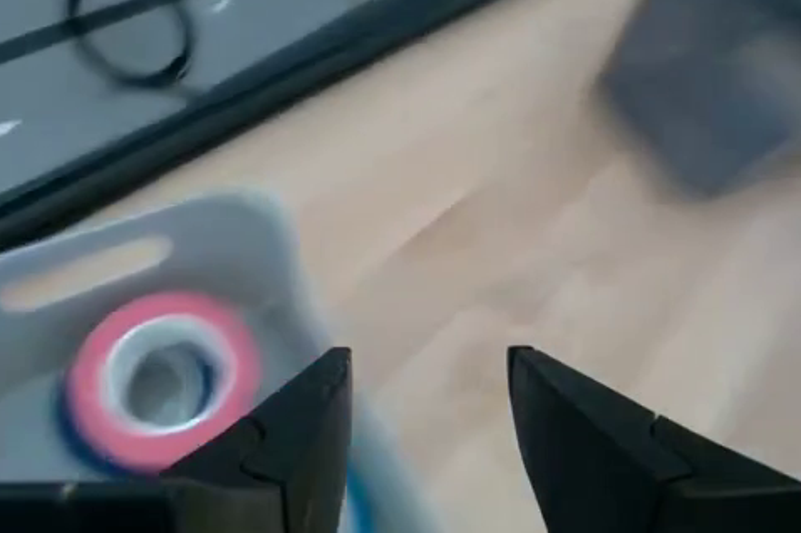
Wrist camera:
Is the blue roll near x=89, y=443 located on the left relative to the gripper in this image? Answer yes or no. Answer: Yes
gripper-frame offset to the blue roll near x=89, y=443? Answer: Left 10.7 cm, down 6.1 cm and forward 5.3 cm
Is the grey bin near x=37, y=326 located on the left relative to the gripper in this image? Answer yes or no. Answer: Yes
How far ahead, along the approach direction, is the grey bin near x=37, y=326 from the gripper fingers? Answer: 7.8 cm
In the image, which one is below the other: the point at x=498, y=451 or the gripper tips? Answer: The point at x=498, y=451
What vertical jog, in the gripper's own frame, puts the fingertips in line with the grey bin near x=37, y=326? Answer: Down 3.0 cm
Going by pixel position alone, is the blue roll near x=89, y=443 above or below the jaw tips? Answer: Below
